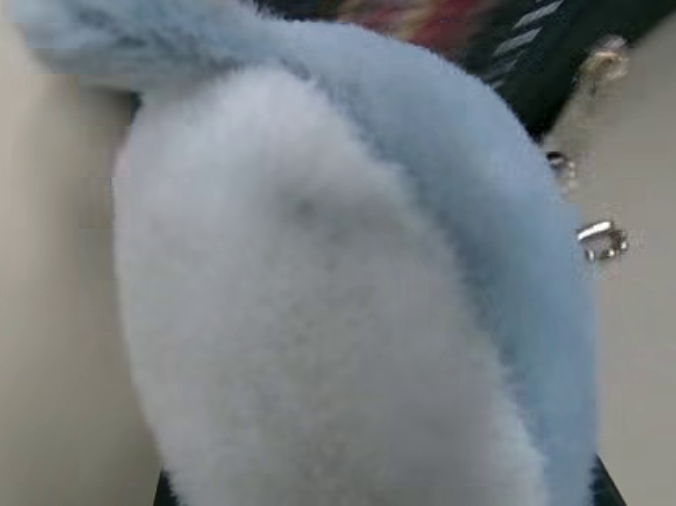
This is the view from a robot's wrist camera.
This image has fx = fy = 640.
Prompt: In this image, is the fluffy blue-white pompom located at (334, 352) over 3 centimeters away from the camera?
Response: yes

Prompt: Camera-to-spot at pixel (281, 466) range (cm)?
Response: 7.0

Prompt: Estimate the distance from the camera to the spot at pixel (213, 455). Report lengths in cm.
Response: 7.1

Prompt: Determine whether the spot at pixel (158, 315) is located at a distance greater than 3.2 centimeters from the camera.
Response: yes

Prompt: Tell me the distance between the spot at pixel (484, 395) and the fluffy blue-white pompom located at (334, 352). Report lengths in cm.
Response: 1.6

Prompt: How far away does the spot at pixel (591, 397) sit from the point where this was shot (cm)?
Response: 7.6

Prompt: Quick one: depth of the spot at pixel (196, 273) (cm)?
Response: 7.1

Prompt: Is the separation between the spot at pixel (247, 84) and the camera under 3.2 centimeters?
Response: no

